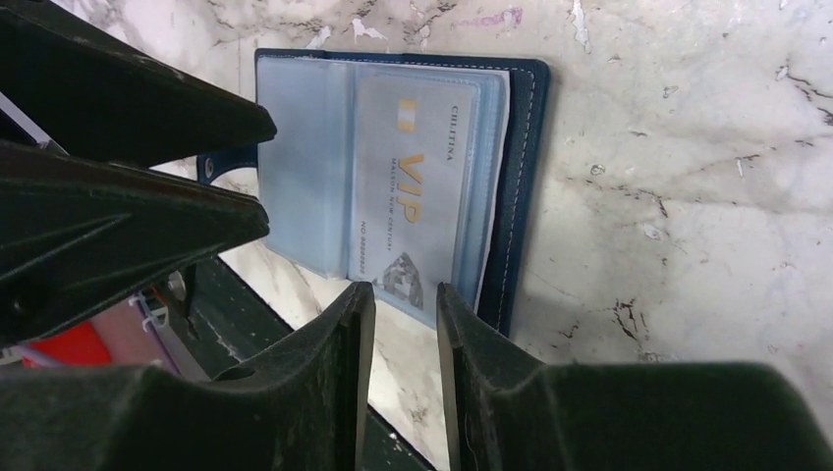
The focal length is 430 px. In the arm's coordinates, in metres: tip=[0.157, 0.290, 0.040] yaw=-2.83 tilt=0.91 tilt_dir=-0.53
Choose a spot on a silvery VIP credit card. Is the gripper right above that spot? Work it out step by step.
Silvery VIP credit card: at (408, 210)
Spot straight below the gripper: (452, 271)
Offset right in the picture ≈ -0.013 m
Offset up in the picture ≈ 0.025 m
Picture right, in the arm's axes = (cos(yaw), sin(yaw)) = (cos(-2.83), sin(-2.83)) = (-0.952, -0.307)
Picture up, in the arm's axes = (-sin(yaw), cos(yaw)) = (0.307, -0.952)
Move = offset right * picture right + offset up * picture up = -0.013 * (-0.952, -0.307) + 0.025 * (0.307, -0.952) = (0.020, -0.020) m
New position = tip + move = (0.157, 0.290) + (0.020, -0.020) = (0.177, 0.270) m
Distance to move = sqrt(0.020^2 + (-0.020)^2) = 0.028 m
Lined up (within 0.02 m)? 0.028 >= 0.02, so no
